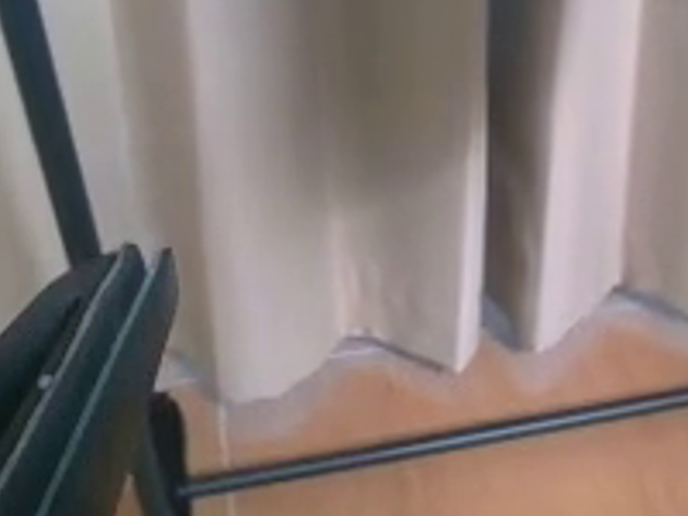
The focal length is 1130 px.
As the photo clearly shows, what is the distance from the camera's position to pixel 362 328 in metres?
1.156

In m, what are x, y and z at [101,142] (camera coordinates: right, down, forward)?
(-0.203, -0.096, 1.006)

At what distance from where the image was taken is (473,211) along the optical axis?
3.369 feet

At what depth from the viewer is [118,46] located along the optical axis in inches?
37.71

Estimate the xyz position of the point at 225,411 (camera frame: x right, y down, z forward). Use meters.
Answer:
(-0.116, 0.156, 1.153)

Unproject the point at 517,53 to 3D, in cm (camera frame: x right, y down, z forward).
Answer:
(14.7, -17.1, 94.8)

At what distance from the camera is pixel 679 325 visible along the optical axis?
3.933ft

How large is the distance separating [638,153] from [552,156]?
0.131 meters

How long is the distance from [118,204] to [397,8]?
0.314 meters

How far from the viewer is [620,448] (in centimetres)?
107.1

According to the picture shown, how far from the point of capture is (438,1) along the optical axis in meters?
0.901

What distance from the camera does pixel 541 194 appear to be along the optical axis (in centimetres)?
101.8

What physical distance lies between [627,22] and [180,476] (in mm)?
585

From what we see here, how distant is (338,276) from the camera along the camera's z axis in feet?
3.626

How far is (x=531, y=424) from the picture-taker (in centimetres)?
109.4
